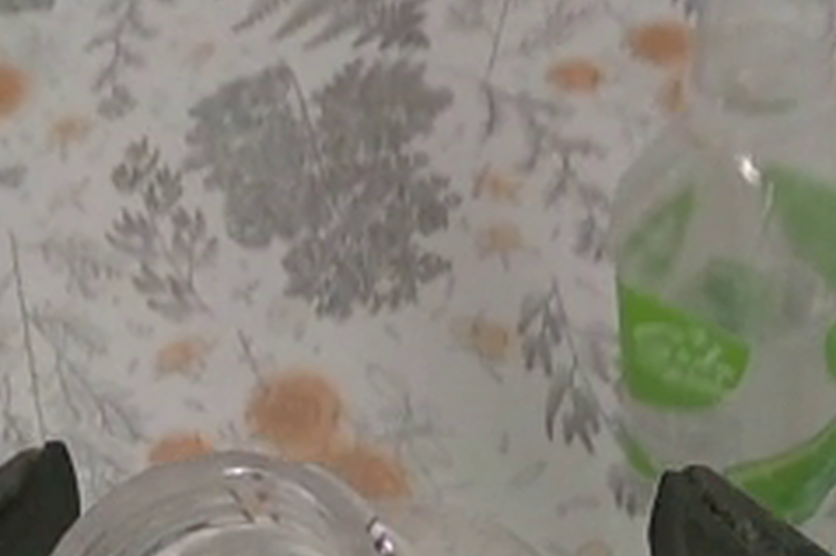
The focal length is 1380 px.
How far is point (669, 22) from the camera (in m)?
0.555
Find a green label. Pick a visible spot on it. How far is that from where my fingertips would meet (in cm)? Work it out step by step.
Where the fingertips would meet: at (372, 493), depth ≈ 14.9 cm
Green label: at (680, 365), depth ≈ 33.0 cm
Forward = object depth − fingertip depth = 33.0 − 14.9 = 18.1 cm
Right of the fingertips ≈ 7.2 cm
Down from the fingertips ≈ -0.7 cm
Total distance = √(forward² + right² + down²) = √(18.1² + 7.2² + (-0.7)²) = 19.5 cm
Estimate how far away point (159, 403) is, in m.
0.455
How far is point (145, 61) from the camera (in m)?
0.593
